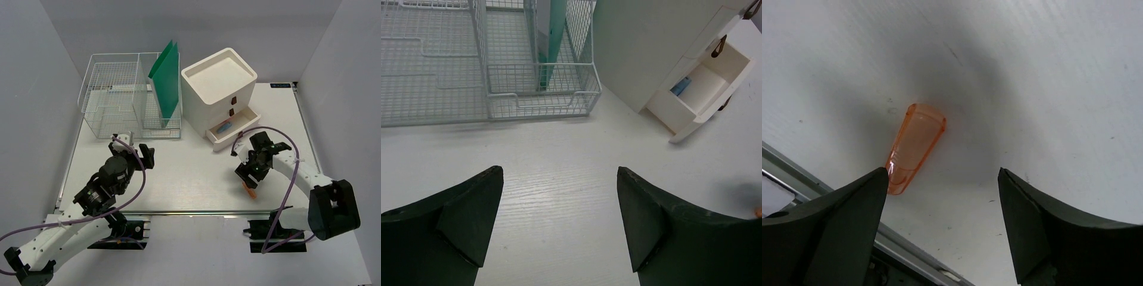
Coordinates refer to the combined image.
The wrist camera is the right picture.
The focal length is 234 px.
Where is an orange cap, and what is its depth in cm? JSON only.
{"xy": [914, 148], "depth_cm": 16.1}
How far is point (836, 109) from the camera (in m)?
0.159
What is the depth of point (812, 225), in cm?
7.0
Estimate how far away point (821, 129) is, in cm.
17.0
